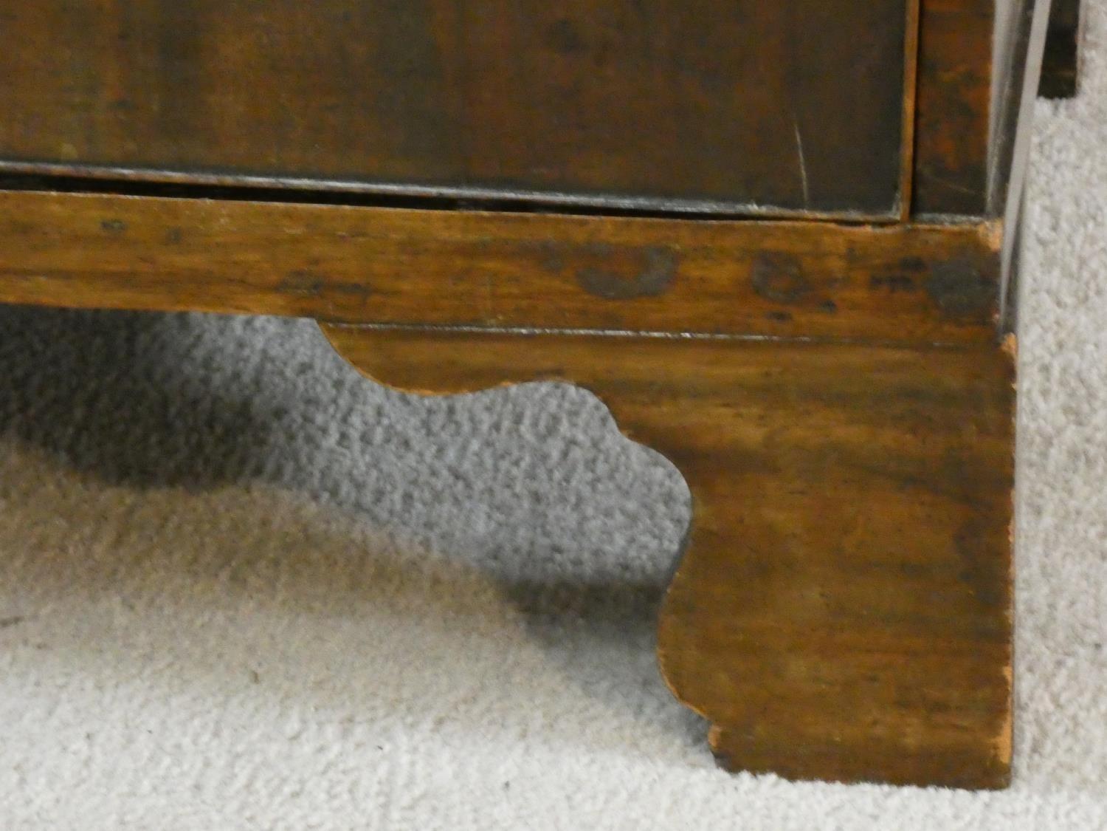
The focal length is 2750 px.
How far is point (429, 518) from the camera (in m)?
0.98
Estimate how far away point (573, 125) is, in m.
0.74
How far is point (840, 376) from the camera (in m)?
0.76
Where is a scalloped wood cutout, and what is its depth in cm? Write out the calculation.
Pixel: (805, 535)
Endpoints: (323, 330), (1009, 702)
Size in pixels = sqrt((1009 - 323)**2 + (702 - 330)**2) = 780 px
Real size ~ 22.0 cm
Distance = focal length * real size / size in pixels = 2750 * 22.0 / 780 = 77.6 cm
